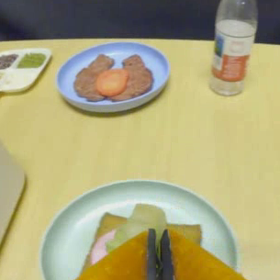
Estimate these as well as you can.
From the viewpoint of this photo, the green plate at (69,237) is 0.316 m away.
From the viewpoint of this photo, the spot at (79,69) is 0.559 m away.
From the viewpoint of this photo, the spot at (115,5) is 0.709 m away.
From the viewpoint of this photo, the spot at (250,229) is 0.314 m away.
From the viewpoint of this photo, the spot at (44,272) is 0.267 m away.
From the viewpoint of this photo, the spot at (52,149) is 0.438 m away.
